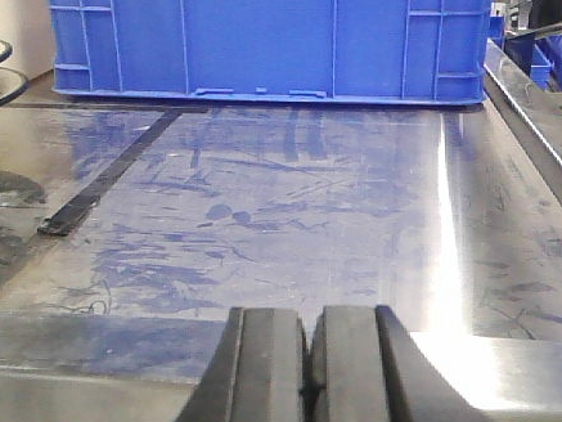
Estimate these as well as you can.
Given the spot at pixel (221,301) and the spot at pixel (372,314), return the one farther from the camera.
The spot at pixel (221,301).
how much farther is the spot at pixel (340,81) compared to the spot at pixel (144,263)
0.265 m.
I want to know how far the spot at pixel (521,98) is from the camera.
0.552 m.
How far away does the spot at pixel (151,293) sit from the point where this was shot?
0.292 m.
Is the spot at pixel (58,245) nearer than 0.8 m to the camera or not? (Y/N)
Y.
